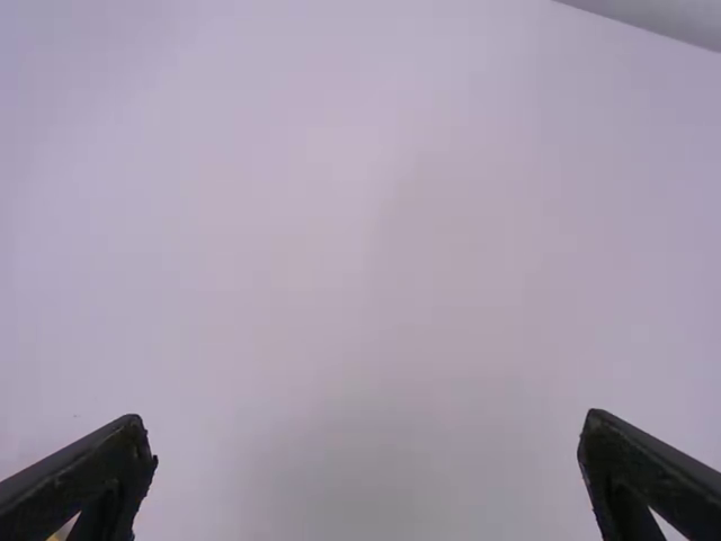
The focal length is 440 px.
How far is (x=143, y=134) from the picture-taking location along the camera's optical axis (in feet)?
0.82

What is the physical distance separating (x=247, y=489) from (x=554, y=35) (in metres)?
0.34

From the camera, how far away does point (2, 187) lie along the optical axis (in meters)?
0.23

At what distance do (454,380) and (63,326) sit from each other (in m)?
0.19

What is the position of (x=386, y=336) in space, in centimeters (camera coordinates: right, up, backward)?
(1.3, -3.1, -22.4)

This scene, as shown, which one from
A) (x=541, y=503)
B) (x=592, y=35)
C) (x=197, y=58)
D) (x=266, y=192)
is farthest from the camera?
(x=592, y=35)

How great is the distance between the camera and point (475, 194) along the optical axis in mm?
254

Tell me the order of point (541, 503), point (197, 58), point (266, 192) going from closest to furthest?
1. point (541, 503)
2. point (266, 192)
3. point (197, 58)

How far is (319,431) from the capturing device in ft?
0.68

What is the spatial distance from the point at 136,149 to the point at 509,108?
0.22 m

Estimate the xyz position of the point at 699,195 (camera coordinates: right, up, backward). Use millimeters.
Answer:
(207, 49, -268)

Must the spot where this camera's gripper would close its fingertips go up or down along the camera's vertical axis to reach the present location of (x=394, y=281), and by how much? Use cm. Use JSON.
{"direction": "up", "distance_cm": 3.2}

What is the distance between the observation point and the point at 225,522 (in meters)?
0.19

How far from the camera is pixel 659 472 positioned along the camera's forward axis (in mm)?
69

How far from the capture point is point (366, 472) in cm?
20.3

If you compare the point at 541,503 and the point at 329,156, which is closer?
the point at 541,503

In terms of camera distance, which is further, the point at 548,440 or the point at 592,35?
the point at 592,35

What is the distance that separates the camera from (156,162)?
244 mm

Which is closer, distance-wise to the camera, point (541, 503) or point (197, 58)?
point (541, 503)

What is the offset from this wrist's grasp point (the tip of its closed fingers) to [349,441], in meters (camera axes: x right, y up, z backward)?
(-0.006, -0.043, -0.112)

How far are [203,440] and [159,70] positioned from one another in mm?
214

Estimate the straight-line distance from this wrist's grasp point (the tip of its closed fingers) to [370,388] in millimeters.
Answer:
122

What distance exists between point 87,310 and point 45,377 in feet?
0.11

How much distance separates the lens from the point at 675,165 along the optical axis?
0.27 m

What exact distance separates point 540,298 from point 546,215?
0.166 feet

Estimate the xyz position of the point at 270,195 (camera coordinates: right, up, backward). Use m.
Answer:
(-0.050, 0.044, -0.243)

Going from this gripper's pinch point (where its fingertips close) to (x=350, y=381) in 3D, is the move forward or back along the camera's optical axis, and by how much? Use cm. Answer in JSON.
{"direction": "forward", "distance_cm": 12.1}
